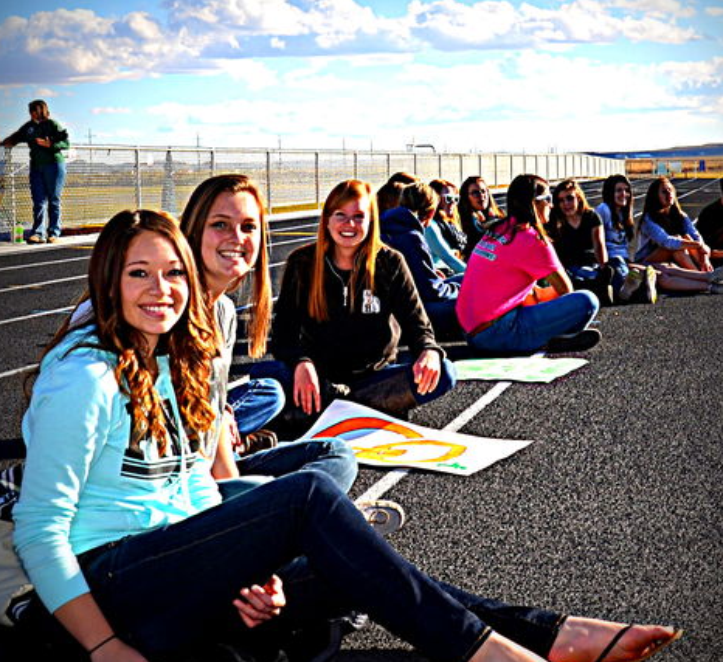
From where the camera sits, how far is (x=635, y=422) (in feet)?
22.8

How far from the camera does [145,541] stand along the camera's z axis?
3184 millimetres

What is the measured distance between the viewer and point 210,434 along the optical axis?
3.51 meters

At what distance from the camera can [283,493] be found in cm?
323

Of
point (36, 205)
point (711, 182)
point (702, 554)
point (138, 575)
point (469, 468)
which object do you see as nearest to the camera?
point (138, 575)

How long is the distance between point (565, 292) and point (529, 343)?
0.55 meters

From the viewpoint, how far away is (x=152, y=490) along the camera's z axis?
332 cm

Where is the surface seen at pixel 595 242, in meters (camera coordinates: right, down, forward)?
(2.60, -0.98, 12.19)

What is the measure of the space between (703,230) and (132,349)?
11.9 meters

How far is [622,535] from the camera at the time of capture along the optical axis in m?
4.80

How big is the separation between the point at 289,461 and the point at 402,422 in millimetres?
2346

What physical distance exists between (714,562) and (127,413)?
258cm

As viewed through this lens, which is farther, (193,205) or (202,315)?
(193,205)

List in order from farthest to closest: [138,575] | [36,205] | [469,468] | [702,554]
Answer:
[36,205] → [469,468] → [702,554] → [138,575]

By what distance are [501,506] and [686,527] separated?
0.86 metres

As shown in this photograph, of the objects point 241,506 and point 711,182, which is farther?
point 711,182

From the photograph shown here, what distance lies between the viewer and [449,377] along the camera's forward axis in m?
6.94

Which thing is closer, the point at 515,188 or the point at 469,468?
the point at 469,468

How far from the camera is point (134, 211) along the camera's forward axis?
10.9ft

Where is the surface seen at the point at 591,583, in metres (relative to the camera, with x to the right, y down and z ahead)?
(0.89, 0.97, 4.24)

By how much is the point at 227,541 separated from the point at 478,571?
5.01 feet

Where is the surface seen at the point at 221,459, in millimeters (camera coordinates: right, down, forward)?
(-501, 460, 3959)

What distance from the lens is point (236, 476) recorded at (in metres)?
3.98
